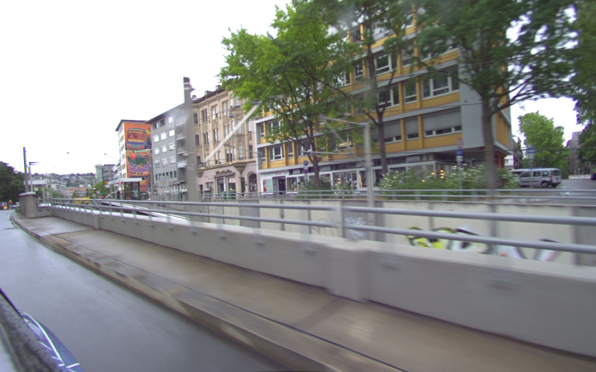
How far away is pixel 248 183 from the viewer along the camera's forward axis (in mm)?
45454

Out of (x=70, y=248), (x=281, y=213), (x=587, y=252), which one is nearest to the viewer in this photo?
(x=70, y=248)

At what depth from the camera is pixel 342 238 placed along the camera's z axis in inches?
547

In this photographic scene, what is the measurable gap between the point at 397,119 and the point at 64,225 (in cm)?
2584

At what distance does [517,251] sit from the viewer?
945 cm

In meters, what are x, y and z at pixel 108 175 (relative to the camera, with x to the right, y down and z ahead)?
(-34.29, -1.60, 57.39)

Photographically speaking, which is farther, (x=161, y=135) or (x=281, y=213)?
(x=161, y=135)

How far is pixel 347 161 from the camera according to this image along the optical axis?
3241cm

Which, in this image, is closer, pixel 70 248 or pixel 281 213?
pixel 70 248

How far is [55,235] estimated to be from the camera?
9.55m

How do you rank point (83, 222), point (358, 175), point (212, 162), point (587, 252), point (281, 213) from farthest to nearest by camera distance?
point (212, 162), point (358, 175), point (281, 213), point (83, 222), point (587, 252)

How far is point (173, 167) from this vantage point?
62197 mm

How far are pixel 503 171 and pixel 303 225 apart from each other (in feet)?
42.1

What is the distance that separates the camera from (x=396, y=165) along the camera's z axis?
2923cm

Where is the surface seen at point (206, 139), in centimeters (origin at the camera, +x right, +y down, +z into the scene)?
(-1483, -753, 5292)

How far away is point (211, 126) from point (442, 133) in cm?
3520

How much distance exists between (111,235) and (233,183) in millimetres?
39711

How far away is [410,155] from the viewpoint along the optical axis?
2768cm

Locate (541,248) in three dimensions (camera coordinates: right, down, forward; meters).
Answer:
(7.24, 1.80, 9.01)

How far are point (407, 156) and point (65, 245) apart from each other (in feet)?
88.3

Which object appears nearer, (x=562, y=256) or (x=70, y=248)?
(x=70, y=248)

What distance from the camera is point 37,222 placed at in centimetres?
1446

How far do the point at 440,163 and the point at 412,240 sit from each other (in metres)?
19.2
